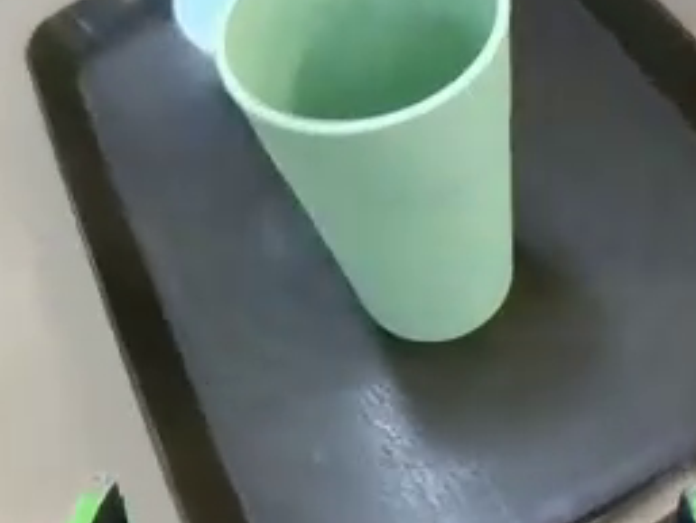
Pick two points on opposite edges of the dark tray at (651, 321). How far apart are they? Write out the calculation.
Physical span ≈ 28.7 cm
Opposite edges: (145, 415), (691, 38)
Apparent span = √((691 - 145)² + (415 - 38)²) = 664 px
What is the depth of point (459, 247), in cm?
32.8
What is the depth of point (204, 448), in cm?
38.7
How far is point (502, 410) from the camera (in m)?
0.378
